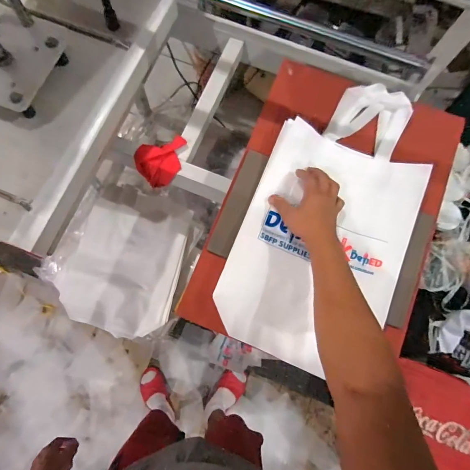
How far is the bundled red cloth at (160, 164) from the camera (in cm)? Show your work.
Edge pixels: (134, 162), (180, 162)
Real span ≈ 11.6 cm
Span in the image = 180 - 134 = 46 px
Focal length ≈ 290 px
Distance = focal length * real span / span in the image = 290 * 11.6 / 46 = 73.1 cm
